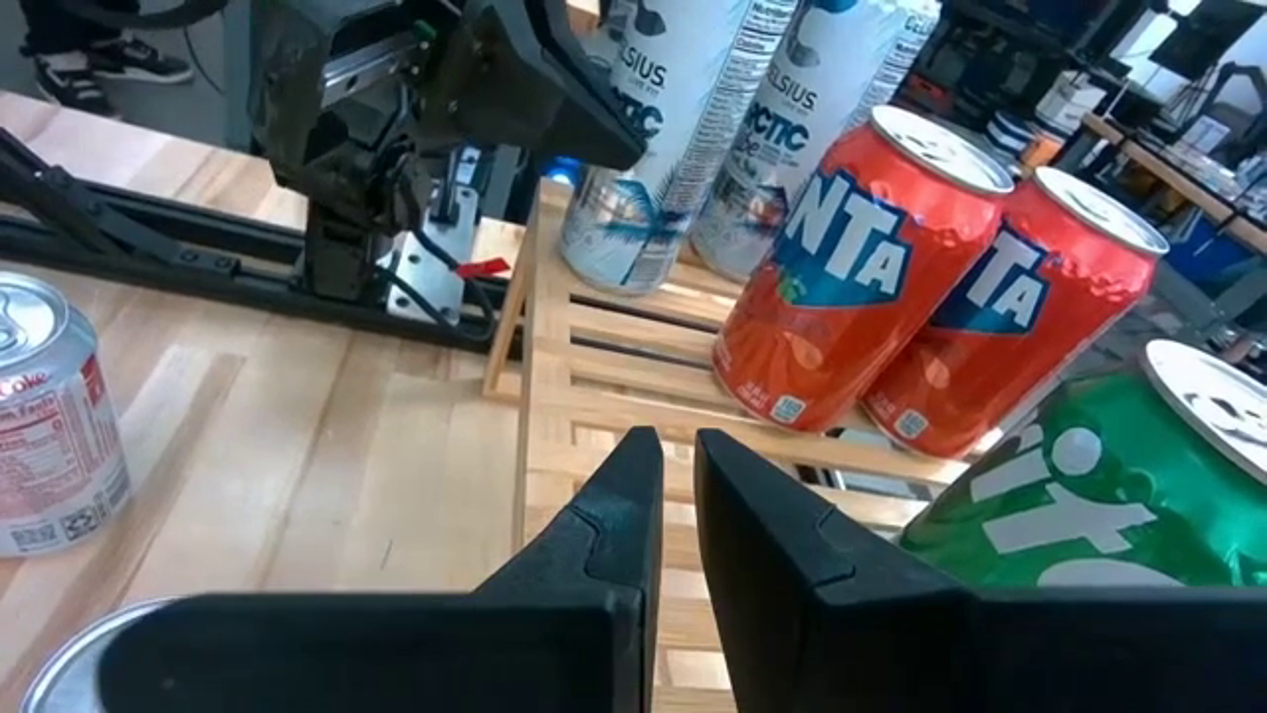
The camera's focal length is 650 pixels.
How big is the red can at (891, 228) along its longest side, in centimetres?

12.5

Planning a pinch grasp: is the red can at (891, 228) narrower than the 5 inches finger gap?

Yep.

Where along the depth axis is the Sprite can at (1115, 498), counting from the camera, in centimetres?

13.1

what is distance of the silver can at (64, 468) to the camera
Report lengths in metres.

0.263

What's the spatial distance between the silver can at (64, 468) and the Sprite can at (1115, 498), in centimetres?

35.9

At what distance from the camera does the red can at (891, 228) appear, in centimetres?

20.5

